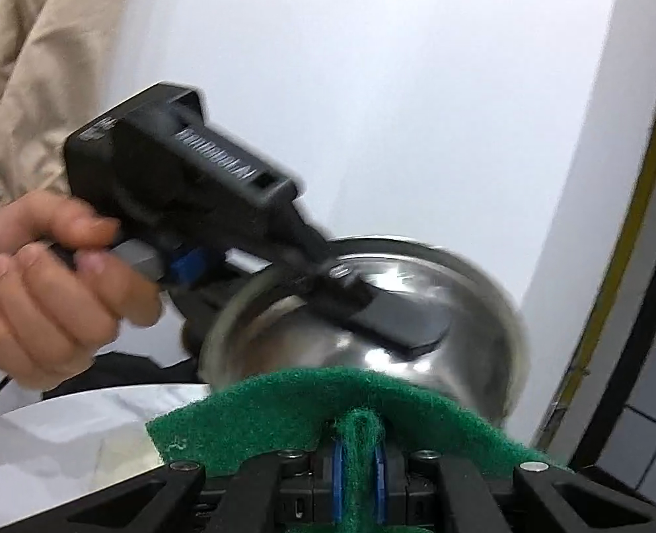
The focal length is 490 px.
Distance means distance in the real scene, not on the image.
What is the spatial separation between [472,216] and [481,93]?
207 millimetres

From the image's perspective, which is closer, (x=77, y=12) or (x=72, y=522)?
(x=72, y=522)

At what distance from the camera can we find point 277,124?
0.874 meters

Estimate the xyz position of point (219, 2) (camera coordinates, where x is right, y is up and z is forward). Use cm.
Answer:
(-18.8, 45.1, 73.9)

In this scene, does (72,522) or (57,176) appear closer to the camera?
(72,522)

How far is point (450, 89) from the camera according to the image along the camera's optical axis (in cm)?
78.2

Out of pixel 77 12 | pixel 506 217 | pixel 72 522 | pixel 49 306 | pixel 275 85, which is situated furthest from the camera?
pixel 275 85

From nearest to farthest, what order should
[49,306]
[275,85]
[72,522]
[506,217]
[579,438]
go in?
[72,522], [49,306], [506,217], [275,85], [579,438]

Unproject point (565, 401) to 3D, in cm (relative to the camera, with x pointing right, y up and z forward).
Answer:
(110.8, -61.5, 205.1)

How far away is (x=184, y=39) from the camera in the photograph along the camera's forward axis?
0.739 m

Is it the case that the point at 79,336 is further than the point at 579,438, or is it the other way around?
the point at 579,438

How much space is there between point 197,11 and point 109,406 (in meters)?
0.659

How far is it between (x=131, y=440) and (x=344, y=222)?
2.251ft

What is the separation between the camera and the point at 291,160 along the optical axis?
0.908 metres

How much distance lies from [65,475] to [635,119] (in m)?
0.898

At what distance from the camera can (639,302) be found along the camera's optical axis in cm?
196.0

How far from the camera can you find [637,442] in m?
1.893

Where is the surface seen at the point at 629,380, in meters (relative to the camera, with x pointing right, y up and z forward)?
(1.431, -0.512, 1.975)

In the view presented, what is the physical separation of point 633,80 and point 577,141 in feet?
0.696

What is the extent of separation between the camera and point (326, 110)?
2.991 ft

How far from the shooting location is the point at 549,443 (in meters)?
2.096

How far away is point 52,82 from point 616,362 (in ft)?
7.684

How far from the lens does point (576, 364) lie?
1.997m
